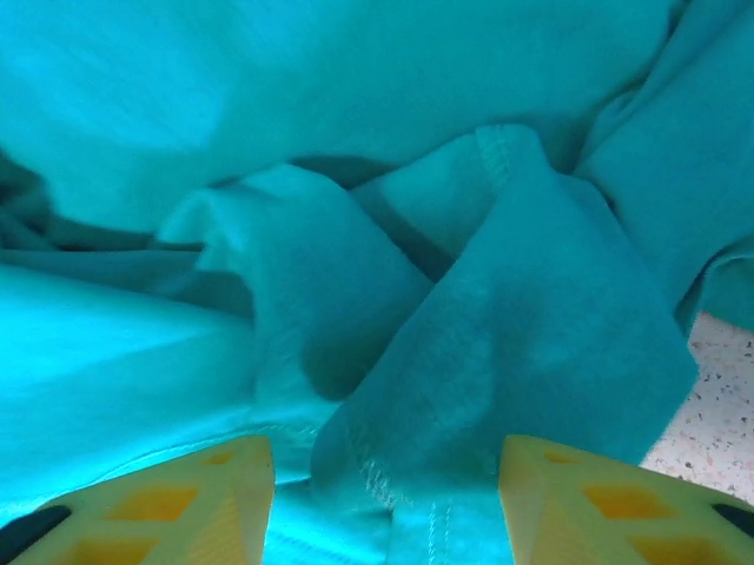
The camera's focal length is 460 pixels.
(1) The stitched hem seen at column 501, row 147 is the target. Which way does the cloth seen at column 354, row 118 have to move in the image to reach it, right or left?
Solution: right
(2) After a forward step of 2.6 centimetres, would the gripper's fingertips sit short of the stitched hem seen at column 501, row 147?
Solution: yes
